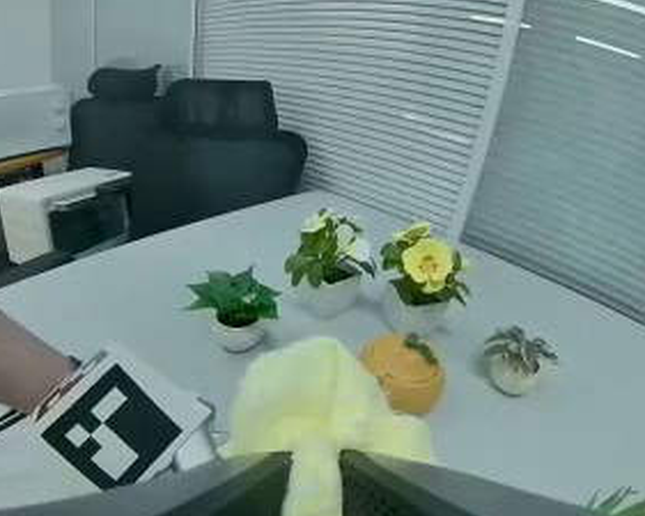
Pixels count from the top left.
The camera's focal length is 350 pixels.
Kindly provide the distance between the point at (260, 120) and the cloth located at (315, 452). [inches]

38.1

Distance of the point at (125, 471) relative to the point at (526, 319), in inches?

24.2

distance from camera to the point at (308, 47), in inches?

36.2

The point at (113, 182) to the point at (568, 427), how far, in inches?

47.1

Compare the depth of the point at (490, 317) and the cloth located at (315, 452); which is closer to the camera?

cloth located at (315, 452)

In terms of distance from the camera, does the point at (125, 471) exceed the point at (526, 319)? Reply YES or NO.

NO

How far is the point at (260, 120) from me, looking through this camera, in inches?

36.9

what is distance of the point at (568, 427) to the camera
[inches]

13.9

